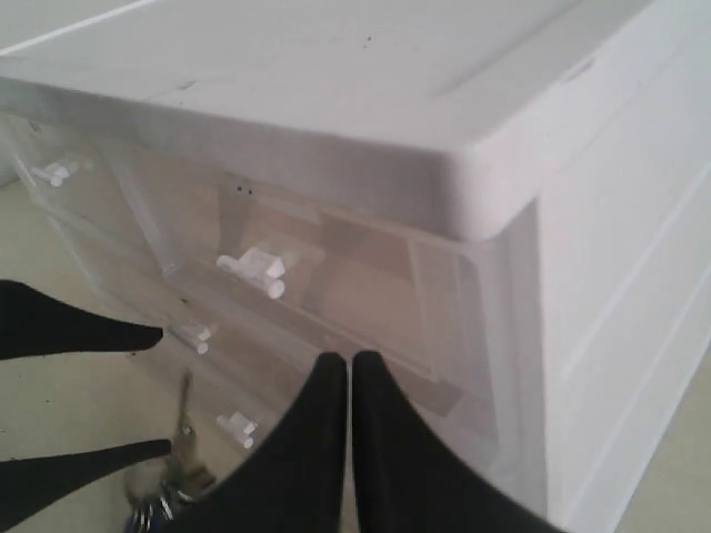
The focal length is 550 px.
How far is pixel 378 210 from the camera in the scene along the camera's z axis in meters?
0.110

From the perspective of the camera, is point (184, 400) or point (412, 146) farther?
point (184, 400)

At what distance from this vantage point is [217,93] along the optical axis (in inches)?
5.98

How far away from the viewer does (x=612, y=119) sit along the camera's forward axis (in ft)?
0.409

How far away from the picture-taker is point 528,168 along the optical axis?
101 mm

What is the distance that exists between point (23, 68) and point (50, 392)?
24.4cm

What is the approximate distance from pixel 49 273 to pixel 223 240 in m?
0.434

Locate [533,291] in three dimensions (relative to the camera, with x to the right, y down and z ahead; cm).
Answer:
(4.0, 1.0, 12.1)

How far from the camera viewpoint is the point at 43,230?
0.637 meters

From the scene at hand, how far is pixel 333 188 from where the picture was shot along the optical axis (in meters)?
0.117

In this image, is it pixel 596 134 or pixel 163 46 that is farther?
pixel 163 46

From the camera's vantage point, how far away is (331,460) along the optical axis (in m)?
0.077

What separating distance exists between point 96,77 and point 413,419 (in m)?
0.186

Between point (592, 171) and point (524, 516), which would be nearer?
point (524, 516)

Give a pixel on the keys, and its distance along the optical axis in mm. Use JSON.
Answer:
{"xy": [167, 488], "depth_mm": 309}

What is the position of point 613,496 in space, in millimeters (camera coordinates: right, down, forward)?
(108, 105, 230)

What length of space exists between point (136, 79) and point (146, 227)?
0.068m

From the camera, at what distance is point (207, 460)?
0.320m
